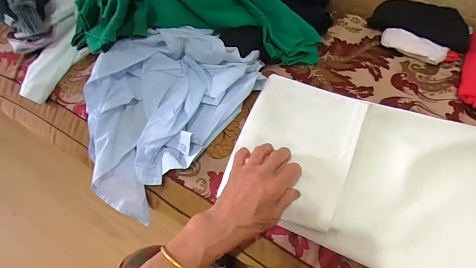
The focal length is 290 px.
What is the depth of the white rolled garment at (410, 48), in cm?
57.3
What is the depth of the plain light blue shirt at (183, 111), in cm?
51.7
